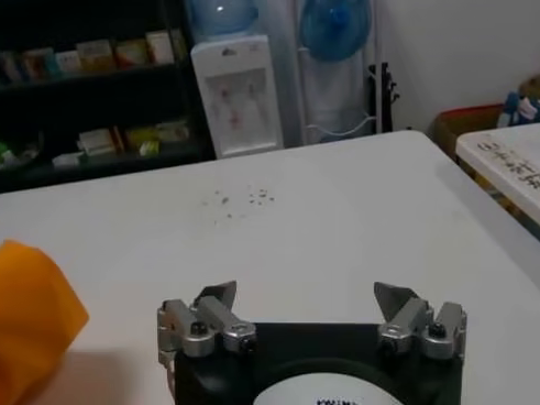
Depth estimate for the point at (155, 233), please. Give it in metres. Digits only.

0.481

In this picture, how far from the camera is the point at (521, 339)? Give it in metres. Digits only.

0.263

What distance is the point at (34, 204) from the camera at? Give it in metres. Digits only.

0.621

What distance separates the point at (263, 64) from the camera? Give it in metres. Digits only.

1.389

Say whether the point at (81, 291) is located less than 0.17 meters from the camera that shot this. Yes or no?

No.

